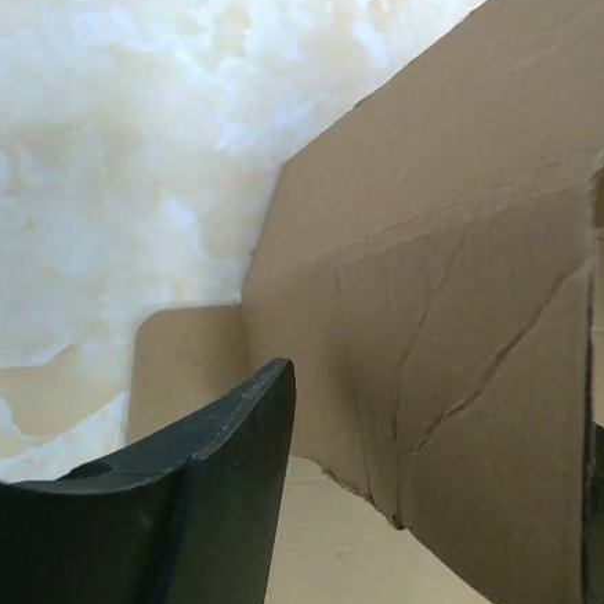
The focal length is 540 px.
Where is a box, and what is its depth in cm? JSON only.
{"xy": [422, 272], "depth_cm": 11.0}
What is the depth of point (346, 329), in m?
0.141
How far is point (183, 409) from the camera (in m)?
0.206
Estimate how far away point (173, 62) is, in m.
0.219
